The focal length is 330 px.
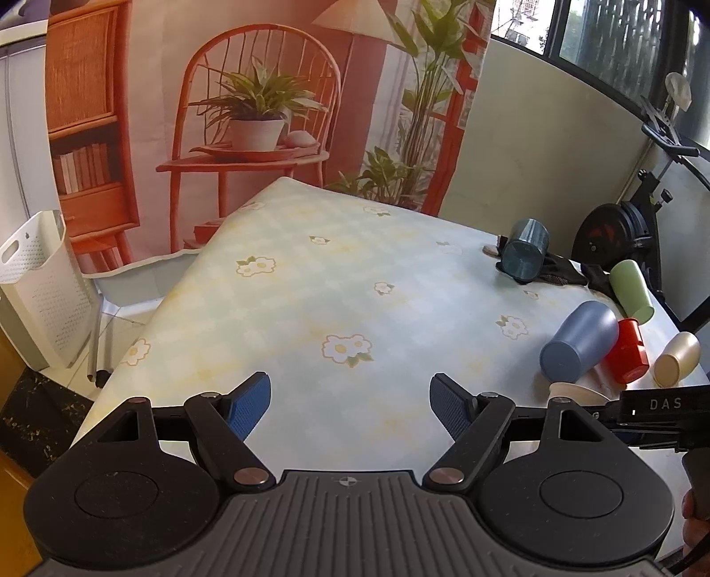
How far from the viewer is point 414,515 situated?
0.162 ft

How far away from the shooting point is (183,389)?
0.23 meters

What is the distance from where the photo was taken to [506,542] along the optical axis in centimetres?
4.0

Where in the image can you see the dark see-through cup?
(526, 251)

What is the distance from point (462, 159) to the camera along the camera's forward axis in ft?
4.10

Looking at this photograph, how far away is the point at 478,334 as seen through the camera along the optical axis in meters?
0.33

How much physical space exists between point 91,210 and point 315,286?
2.156ft

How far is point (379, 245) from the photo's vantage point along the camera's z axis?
433mm

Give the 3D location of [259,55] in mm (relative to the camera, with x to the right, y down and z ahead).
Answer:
(-200, -551, 576)

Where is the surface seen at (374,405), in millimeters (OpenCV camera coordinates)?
(20, 81, 250)

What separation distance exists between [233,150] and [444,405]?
0.78 meters

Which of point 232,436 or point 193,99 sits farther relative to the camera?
point 193,99

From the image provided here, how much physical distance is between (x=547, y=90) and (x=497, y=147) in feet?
1.21

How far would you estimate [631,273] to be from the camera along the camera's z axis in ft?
1.37

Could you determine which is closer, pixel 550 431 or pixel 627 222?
pixel 550 431

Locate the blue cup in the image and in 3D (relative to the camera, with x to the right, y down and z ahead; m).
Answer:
(579, 340), at (0.230, 0.039, 0.271)

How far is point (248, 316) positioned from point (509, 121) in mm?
1353

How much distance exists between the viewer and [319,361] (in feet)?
0.90
